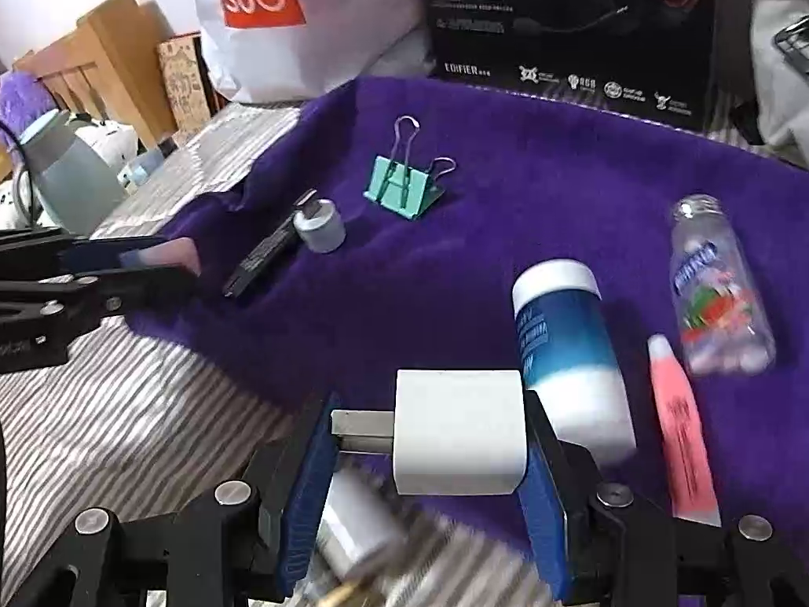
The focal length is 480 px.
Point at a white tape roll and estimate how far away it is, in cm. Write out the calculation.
Location: (320, 224)
Opposite edges: (306, 206), (337, 247)
Apparent span = sqrt((337 - 306)**2 + (247 - 206)**2) = 51 px
Actual span ~ 2.8 cm
Distance = focal length * actual span / apparent span = 480 * 2.8 / 51 = 26.4 cm
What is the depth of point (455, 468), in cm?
9.9
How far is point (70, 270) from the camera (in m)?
0.182
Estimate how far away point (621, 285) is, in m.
0.208
